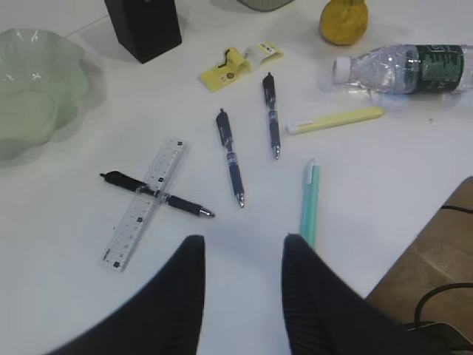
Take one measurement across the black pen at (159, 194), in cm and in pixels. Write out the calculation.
Actual size ~ 14.1 cm
Edges: (104, 173), (214, 215)
Size in the image = sqrt((214 - 104)**2 + (215 - 173)**2) = 118 px
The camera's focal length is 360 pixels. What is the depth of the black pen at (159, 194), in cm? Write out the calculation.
Depth = focal length * actual size / size in the image = 360 * 14.1 / 118 = 43.0 cm
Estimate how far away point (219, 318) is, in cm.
34.1
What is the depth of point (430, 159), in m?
0.430
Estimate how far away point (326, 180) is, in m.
0.419
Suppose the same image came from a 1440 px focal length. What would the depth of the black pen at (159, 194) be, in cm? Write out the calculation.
Depth = focal length * actual size / size in the image = 1440 * 14.1 / 118 = 172.1 cm
